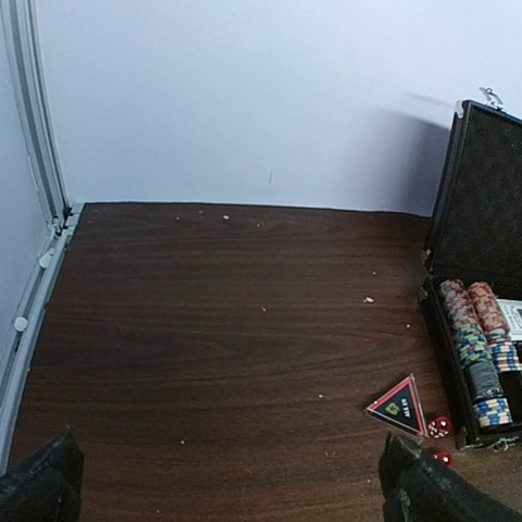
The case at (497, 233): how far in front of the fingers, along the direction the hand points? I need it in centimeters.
30.0 cm.
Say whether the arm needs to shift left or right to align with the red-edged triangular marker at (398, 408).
Right.
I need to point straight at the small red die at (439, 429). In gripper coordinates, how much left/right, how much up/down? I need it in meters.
0.195 m to the right / 0.163 m down.
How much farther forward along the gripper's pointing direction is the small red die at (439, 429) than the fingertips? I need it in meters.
0.134 m.
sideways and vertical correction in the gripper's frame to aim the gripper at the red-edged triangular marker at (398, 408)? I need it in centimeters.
15.8 cm to the right / 15.6 cm down.
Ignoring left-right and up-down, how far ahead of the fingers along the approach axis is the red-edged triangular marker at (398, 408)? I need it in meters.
0.162 m.
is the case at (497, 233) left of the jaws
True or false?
False.
